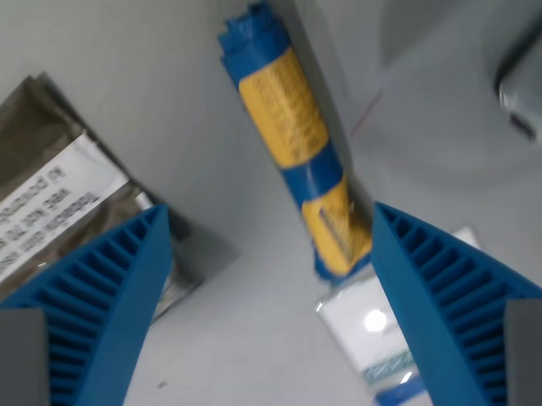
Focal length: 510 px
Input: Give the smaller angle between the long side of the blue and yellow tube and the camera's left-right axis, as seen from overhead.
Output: approx. 66 degrees
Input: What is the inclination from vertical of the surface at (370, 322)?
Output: approx. 89 degrees
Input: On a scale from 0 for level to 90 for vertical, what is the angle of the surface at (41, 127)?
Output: approx. 5 degrees
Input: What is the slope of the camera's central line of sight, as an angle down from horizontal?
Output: approx. 69 degrees
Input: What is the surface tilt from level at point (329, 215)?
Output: approx. 4 degrees
